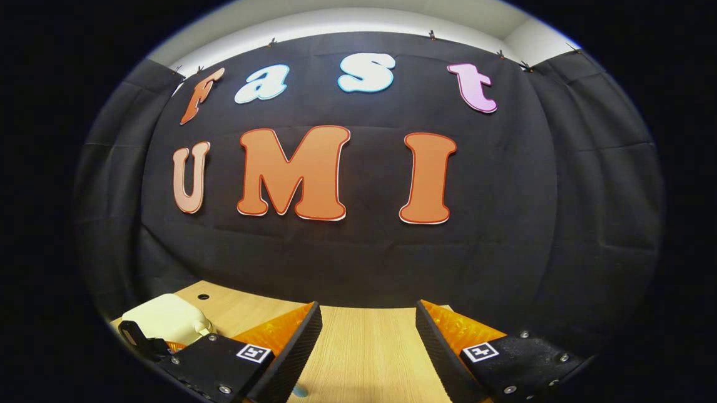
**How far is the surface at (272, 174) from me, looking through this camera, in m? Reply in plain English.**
The surface at (272, 174) sits 0.573 m from the camera.

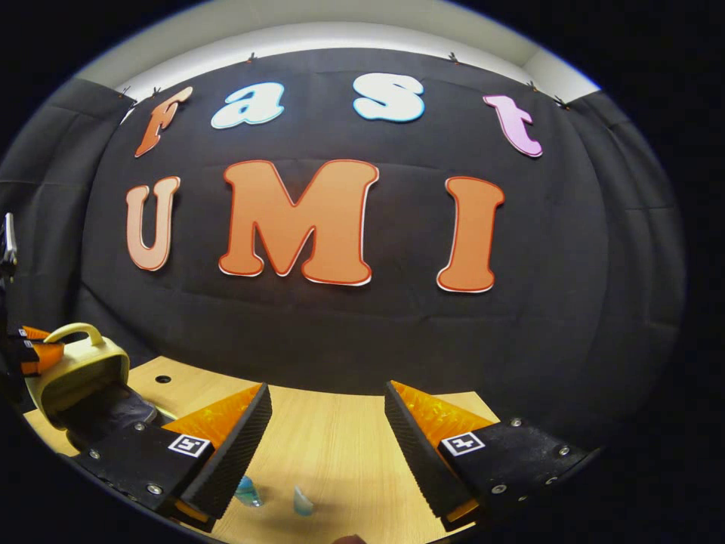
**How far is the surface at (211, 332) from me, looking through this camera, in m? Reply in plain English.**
The surface at (211, 332) sits 0.561 m from the camera.

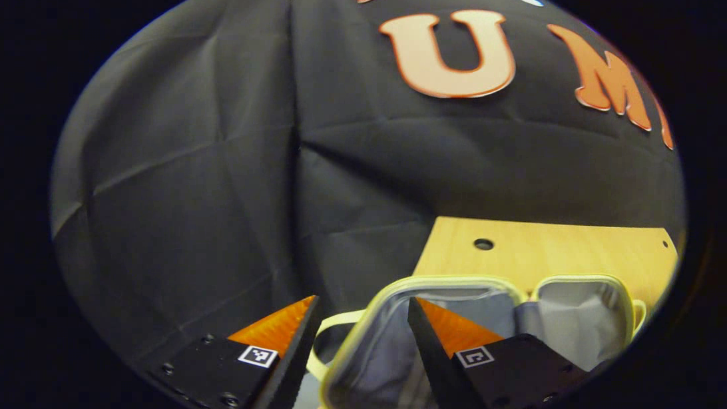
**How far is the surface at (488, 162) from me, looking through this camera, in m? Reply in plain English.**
The surface at (488, 162) sits 0.484 m from the camera.

